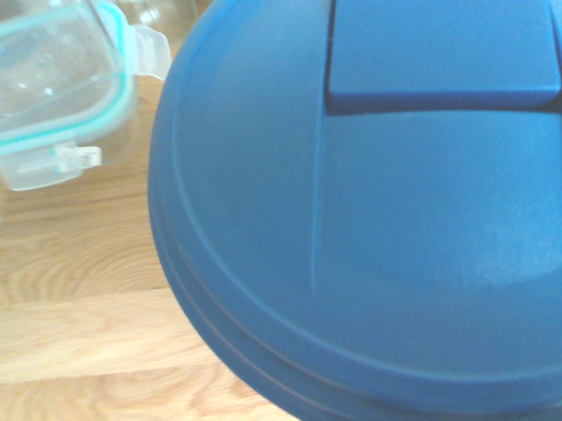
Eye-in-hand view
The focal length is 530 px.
**Question:** the depth at the spot at pixel (x=121, y=310)? A rough figure will do.
**Answer:** 344 millimeters

**Question:** Please tell me the depth of the spot at pixel (x=18, y=135) as seen from the camera. A rough figure will do.
**Answer:** 335 millimeters

**Question:** how far between the spot at pixel (x=18, y=135) and the spot at pixel (x=172, y=17)
A rough figure will do.
**Answer:** 188 millimeters

**Question:** Relative to the camera, is the spot at pixel (x=82, y=133) farther off than the spot at pixel (x=172, y=17)? Answer yes or no.
**Answer:** no

**Question:** In this picture, how far from the camera is the spot at pixel (x=31, y=79)? A rough figure will do.
**Answer:** 363 millimeters

**Question:** Say the depth of the spot at pixel (x=56, y=178). A rough figure will do.
**Answer:** 352 millimeters

**Question:** Tell me the distance from the camera to the spot at pixel (x=79, y=320). A rough figure will do.
**Answer:** 344 millimeters

